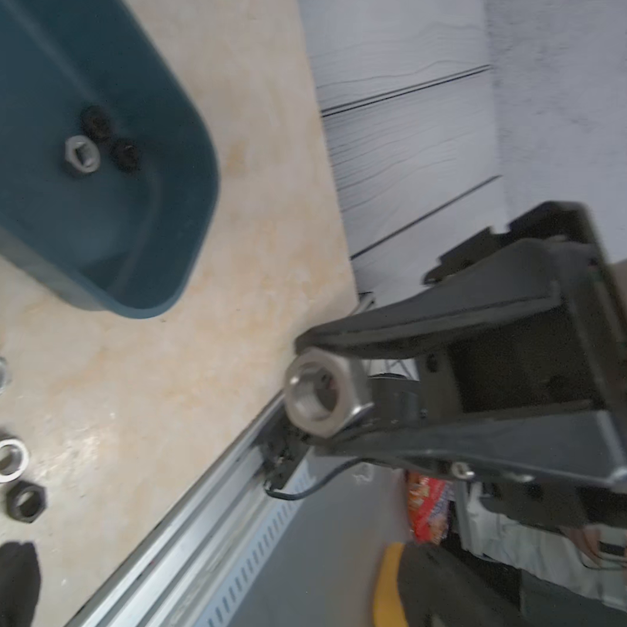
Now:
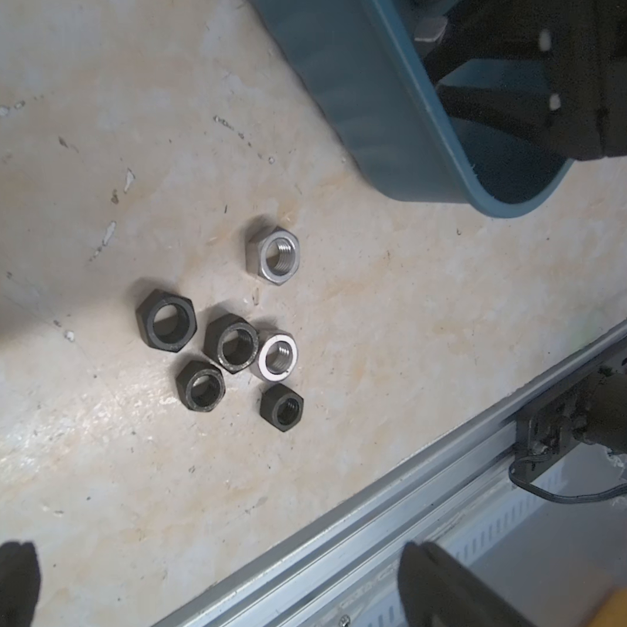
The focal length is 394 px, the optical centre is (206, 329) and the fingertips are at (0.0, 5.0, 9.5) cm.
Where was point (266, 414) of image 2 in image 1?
[11, 512]
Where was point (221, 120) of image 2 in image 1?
out of view
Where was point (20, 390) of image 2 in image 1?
out of view
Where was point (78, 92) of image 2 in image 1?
out of view
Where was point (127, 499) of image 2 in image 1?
out of view
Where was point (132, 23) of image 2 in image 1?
out of view
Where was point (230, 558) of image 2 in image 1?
out of view
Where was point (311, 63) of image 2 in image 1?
out of view
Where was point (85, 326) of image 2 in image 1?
out of view
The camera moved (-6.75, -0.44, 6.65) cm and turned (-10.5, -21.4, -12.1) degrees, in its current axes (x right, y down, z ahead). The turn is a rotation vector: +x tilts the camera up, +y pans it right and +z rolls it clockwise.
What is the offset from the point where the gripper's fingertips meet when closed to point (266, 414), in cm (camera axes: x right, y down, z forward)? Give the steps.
In image 1: (11, 512)
Lens distortion: small
Without the rotation = (11, 512) rotated by (10.5, 21.4, 12.1) degrees = (156, 393)
Shift in x = 156 - 266 = -110 px
Pixels from centre = 156 - 206 = -50 px
Depth = (focal length · move right - pixels from centre · move ahead) / shift = (394 · (-6.75) - (-50) · 6.65) / (-110) = (-2659.5 - (-332.5)) / (-110) = -2327 / (-110) = 21.2 cm
Right of the camera ≈ 3.2 cm
Down from the camera ≈ 4.3 cm
From the fingertips = (right, down, depth) - fingertips = (3.2, 4.3, 21.2) - (0.0, 5.0, 9.5) = (3.2, -0.7, 11.7) cm
Between the fingers? no
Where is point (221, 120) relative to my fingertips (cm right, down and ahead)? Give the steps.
In image 1: out of view, so can't triangulate
Depth ≈ 17.1 cm
Right of the camera ≈ 0.6 cm
Down from the camera ≈ -8.5 cm
From the fingertips = (right, down, depth) - fingertips = (0.6, -8.5, 17.1) - (0.0, 5.0, 9.5) = (0.6, -13.5, 7.6) cm
Between the fingers? no
